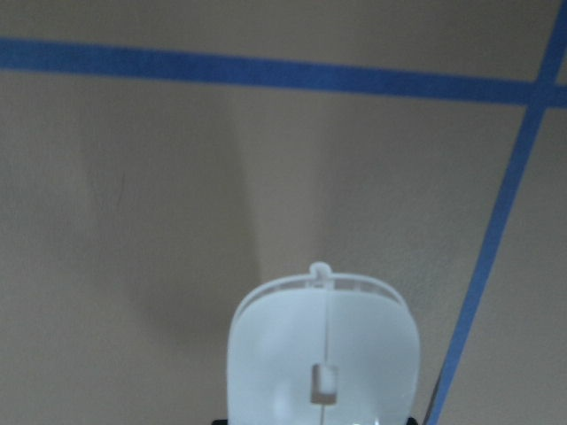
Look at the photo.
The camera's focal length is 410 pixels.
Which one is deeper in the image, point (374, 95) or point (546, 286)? Point (546, 286).
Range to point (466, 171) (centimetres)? Approximately 18.2 cm.
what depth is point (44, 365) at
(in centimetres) Approximately 19.1 cm.
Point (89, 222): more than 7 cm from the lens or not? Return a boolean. True
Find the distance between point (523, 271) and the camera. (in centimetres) Approximately 21.0 cm.
